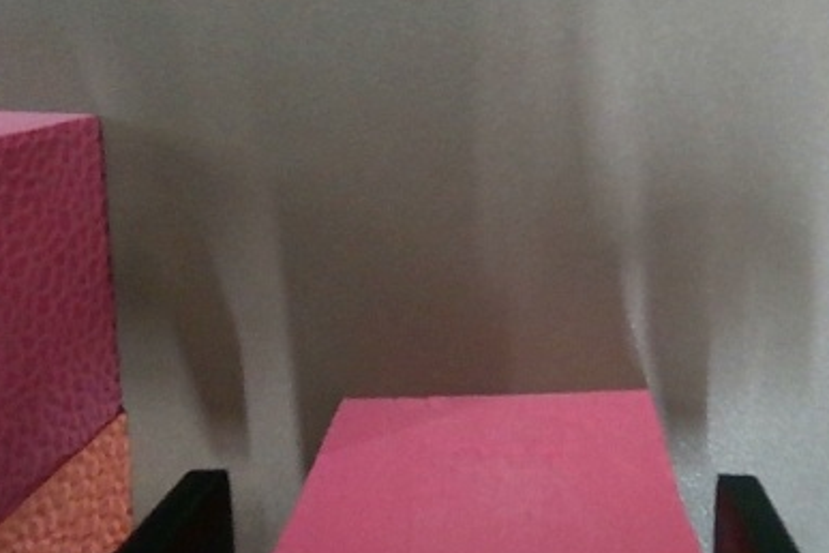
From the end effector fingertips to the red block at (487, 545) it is 2.0 inches.
